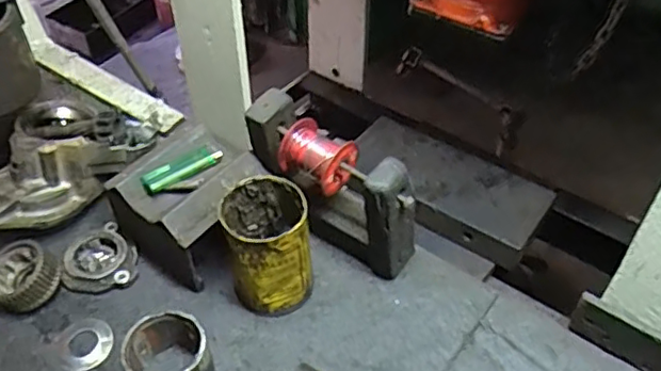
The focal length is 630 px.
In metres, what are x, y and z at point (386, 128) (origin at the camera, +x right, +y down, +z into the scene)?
(0.089, -0.090, 1.003)

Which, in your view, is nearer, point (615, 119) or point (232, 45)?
point (232, 45)

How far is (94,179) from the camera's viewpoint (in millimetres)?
655

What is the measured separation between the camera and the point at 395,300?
61.0 centimetres

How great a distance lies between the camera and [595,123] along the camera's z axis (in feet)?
7.629

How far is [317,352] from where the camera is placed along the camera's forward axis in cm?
57.4

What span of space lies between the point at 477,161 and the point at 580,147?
5.249 ft

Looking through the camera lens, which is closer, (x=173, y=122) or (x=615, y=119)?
(x=173, y=122)

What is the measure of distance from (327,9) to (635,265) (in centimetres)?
71.2

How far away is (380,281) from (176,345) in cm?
20.0

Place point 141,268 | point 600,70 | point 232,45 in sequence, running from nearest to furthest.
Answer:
point 141,268 → point 232,45 → point 600,70

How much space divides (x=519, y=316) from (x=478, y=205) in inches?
12.90

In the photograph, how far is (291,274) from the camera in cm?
56.6

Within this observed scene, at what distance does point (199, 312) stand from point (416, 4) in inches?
16.61

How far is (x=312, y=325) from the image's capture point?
59.1 cm

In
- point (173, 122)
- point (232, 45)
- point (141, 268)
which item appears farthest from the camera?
point (232, 45)

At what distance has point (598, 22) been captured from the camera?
837 millimetres

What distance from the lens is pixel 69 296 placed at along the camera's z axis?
609mm

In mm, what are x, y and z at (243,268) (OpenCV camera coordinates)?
(-75, 71, 547)

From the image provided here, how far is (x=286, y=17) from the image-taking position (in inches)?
92.59

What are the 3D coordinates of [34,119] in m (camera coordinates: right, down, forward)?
(-0.309, -0.068, 0.661)

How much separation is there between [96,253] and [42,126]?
0.479 feet

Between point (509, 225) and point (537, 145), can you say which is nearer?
point (509, 225)
